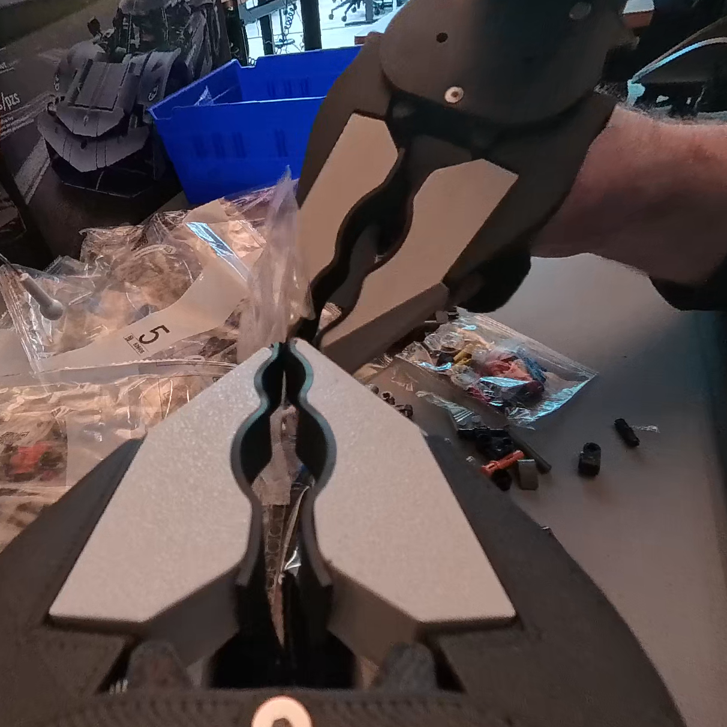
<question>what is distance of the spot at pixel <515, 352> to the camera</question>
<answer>That's 0.319 meters.</answer>
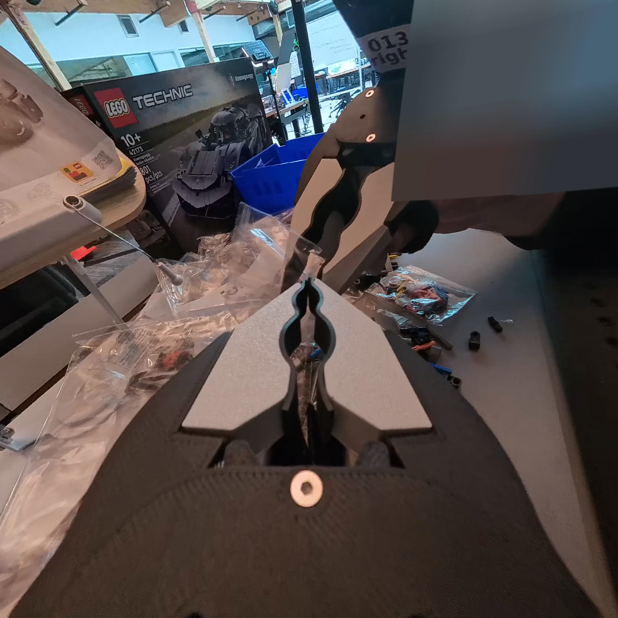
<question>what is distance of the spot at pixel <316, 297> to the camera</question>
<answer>That's 0.120 meters.</answer>
